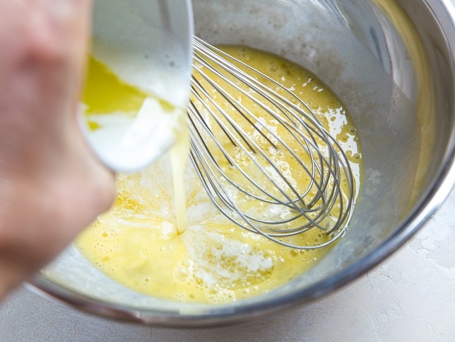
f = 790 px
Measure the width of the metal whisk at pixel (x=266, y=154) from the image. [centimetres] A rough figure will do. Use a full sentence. The metal whisk at pixel (x=266, y=154) measures 7 cm across.
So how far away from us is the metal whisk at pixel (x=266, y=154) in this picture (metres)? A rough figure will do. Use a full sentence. The distance from the camera to the metal whisk at pixel (x=266, y=154) is 0.43 m.
